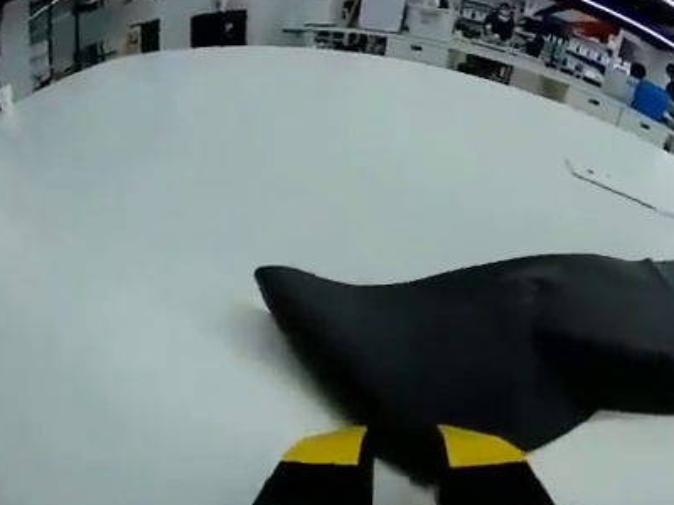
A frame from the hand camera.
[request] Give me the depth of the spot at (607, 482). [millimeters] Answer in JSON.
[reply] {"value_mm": 95}
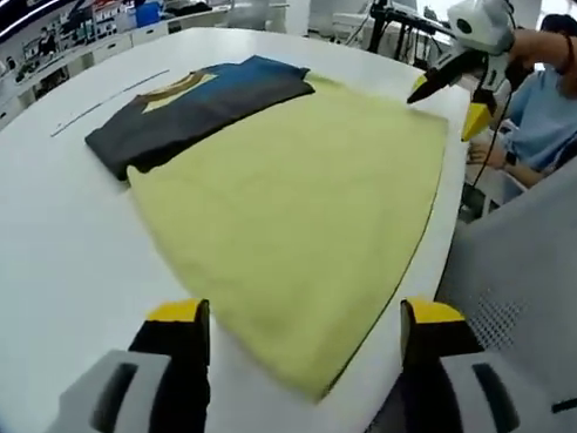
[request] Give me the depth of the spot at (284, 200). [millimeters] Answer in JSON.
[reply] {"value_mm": 193}
